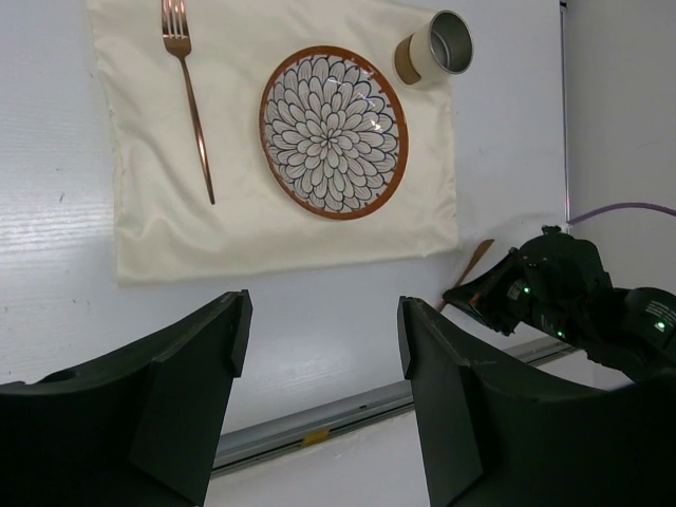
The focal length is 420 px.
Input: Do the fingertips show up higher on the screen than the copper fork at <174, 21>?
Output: No.
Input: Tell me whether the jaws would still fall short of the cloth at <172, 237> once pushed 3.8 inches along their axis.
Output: yes
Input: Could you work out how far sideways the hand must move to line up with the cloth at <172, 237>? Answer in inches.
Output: For the cloth at <172, 237>: 6.6 inches left.
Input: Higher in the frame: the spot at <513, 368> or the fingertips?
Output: The fingertips are higher in the frame.
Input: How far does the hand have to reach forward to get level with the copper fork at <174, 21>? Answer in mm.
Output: 370 millimeters or so.
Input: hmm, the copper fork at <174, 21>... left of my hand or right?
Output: Left, that's it.
